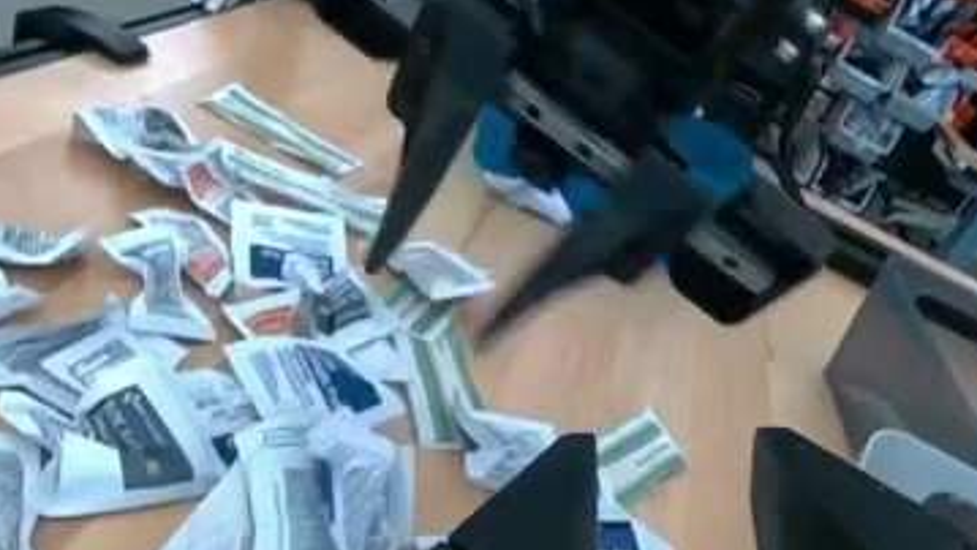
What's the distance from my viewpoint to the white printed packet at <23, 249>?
about 32.0cm
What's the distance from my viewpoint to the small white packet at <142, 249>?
about 34.7cm
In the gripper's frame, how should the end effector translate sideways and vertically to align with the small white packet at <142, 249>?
18.7cm to the left, then 4.2cm down
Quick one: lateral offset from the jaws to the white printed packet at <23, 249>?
21.8cm to the left
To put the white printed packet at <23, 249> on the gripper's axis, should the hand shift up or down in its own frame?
down
